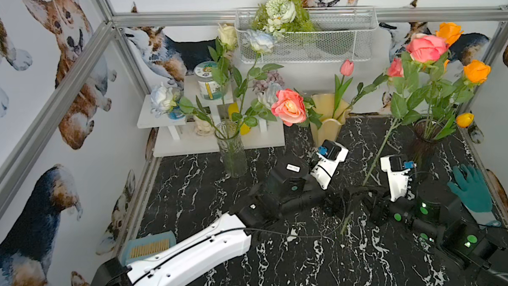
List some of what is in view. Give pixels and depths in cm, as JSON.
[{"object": "orange tulip", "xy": [464, 120], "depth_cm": 80.7}, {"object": "pink tulip", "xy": [346, 68], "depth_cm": 90.5}, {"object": "small glass jar under shelf", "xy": [201, 128], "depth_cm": 118.0}, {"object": "white tiered shelf", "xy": [208, 114], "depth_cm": 109.7}, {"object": "clear jar green lid", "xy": [208, 87], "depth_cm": 93.4}, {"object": "teal rubber glove", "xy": [470, 183], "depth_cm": 103.1}]
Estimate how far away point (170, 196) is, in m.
1.03
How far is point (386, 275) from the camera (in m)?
0.86
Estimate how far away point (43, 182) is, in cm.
68.4
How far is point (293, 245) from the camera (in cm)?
91.8
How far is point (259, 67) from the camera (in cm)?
84.5
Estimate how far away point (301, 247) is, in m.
0.91
